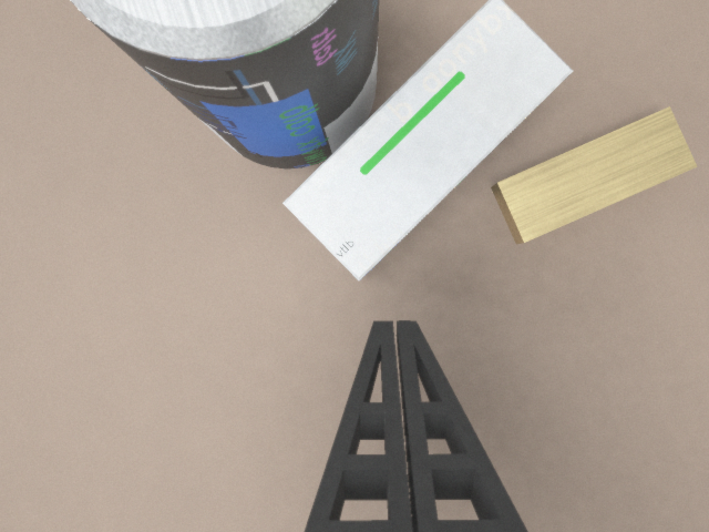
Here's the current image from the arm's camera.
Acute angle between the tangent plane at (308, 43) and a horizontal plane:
90 deg
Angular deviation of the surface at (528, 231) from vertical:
90 deg
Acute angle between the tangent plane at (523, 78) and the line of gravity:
90 deg
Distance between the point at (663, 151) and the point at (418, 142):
9.9 cm
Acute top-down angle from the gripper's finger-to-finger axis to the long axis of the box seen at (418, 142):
44 deg
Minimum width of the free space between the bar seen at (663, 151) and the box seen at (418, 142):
0.9 cm
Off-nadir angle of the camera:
2 deg
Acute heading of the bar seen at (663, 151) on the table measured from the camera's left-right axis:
24 deg
